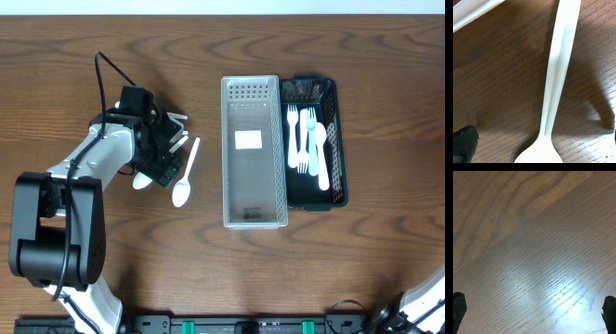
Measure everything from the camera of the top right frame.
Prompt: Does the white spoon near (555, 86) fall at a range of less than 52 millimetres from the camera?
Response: No

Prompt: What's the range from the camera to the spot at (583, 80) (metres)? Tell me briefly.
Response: In this image, the depth of the spot at (583, 80) is roughly 0.089 metres.

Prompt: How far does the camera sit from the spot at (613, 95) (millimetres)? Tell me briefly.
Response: Along the camera's viewing axis, the spot at (613, 95) is 91 millimetres out.

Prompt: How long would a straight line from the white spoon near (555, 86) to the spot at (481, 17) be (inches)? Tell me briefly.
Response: distance from the white spoon near (555, 86) to the spot at (481, 17) is roughly 2.3 inches

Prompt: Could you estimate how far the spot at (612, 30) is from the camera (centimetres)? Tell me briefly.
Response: From the lens, the spot at (612, 30) is about 8.0 centimetres away.

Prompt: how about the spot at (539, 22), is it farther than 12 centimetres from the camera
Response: No

